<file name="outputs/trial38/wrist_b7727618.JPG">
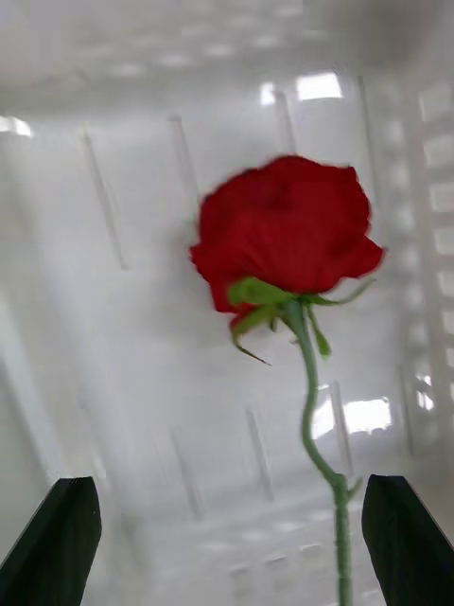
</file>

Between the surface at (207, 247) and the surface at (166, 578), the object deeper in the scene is the surface at (166, 578).
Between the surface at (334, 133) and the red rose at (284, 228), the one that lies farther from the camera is the surface at (334, 133).
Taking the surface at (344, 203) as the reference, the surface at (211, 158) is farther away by 50 mm.
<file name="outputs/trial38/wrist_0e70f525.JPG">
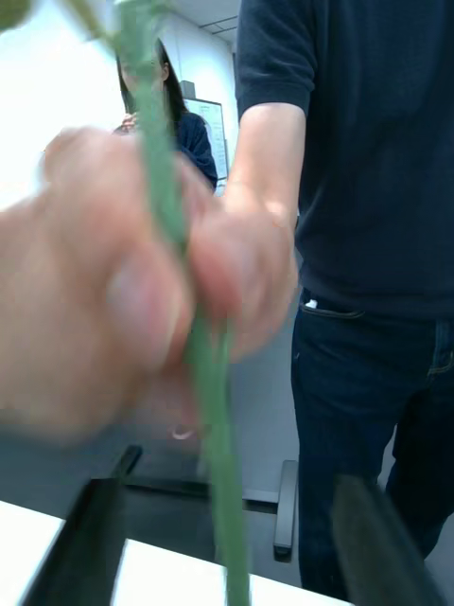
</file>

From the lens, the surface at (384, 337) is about 590 mm away.
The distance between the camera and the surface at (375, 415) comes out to 658 mm.
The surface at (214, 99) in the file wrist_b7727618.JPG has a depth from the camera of 204 mm.
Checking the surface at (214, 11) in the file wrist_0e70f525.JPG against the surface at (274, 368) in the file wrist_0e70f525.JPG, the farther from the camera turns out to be the surface at (214, 11) in the file wrist_0e70f525.JPG.
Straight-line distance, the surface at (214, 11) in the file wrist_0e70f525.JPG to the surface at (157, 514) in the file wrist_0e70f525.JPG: 4847 mm.
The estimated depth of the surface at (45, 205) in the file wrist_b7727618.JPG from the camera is 202 mm.
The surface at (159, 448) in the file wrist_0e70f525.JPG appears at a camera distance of 1708 mm.
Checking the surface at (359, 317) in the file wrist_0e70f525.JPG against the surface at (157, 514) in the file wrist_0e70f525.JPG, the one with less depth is the surface at (359, 317) in the file wrist_0e70f525.JPG.
